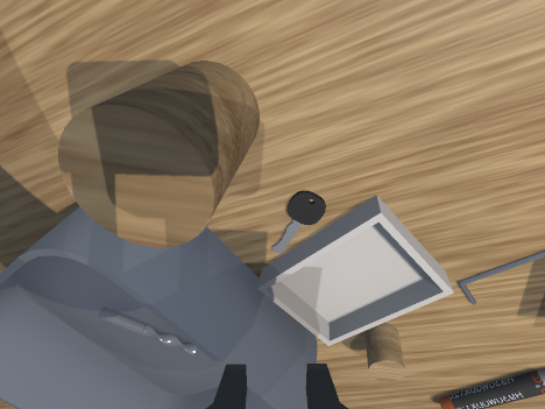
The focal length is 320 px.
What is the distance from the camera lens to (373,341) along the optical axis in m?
0.25

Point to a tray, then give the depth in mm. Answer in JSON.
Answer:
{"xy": [355, 275], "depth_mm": 234}

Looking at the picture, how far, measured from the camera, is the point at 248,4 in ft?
0.51

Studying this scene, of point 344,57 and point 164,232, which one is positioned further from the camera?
point 344,57

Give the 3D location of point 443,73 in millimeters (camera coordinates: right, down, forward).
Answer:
(85, -65, 158)

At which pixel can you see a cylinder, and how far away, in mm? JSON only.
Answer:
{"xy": [161, 153], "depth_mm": 108}

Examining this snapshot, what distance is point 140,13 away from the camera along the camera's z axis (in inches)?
6.50

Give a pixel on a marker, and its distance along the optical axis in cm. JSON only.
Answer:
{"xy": [504, 390], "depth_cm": 26.5}

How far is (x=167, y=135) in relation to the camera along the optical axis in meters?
0.10

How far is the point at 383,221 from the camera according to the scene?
0.18 meters

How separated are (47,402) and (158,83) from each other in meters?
0.32

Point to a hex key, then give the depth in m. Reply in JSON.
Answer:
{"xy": [507, 267], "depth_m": 0.210}

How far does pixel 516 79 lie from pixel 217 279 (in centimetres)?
20.2

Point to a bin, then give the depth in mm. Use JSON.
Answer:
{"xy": [122, 368], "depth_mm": 350}

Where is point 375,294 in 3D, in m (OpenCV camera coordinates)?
(0.078, 0.068, 0.241)

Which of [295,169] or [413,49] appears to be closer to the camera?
[413,49]

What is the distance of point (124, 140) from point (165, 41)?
9.1 cm

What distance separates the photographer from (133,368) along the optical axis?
0.36 meters

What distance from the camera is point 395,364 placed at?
0.766 feet

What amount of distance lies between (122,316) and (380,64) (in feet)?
0.97

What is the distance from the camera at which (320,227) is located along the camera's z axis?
219mm

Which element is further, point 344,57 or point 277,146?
point 277,146
